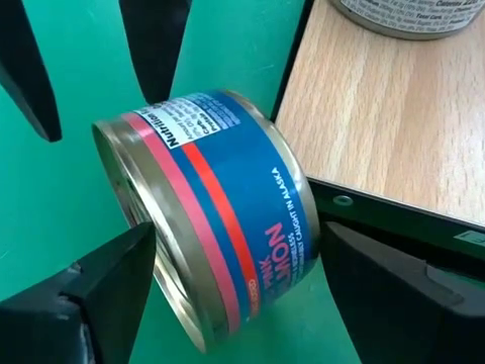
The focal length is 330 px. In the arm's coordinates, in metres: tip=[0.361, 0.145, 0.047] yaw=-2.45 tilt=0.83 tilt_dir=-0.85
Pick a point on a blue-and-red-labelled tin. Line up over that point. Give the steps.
Blue-and-red-labelled tin: at (204, 172)
Where the gripper would land: (241, 238)
Gap right in the image ≈ -0.012 m
Gap up in the image ≈ 0.010 m
Image right, in the arm's axes = (cos(yaw), sin(yaw)) = (cos(-2.45), sin(-2.45)) = (-0.770, -0.638)
Image up, in the arm's axes = (-sin(yaw), cos(yaw)) = (0.638, -0.770)
Move = gap right × image right + gap up × image up = -0.012 × (-0.770, -0.638) + 0.010 × (0.638, -0.770) = (0.016, 0.000) m
Goal = tip + move = (0.361, 0.145) + (0.016, 0.000) = (0.377, 0.145) m
Length of the move = √(0.016² + 0.000²) = 0.016 m
Lined up before moving (within 0.02 m)? 0.016 < 0.02, so yes
